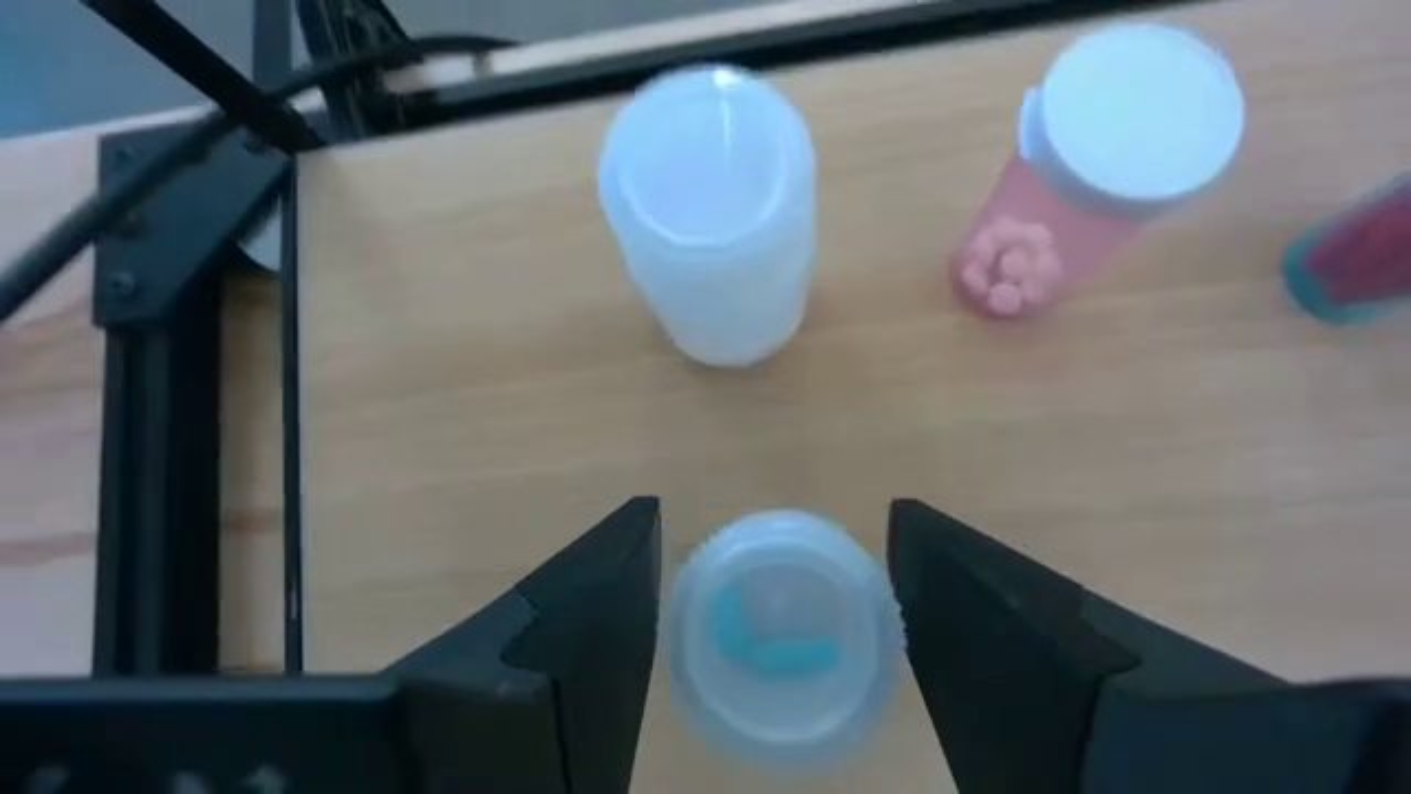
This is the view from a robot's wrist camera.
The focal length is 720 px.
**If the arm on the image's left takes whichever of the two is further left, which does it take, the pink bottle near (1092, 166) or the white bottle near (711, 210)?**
the white bottle

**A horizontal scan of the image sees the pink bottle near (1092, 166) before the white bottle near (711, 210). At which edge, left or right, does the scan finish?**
left

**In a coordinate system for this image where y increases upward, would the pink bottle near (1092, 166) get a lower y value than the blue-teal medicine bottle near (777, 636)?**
no

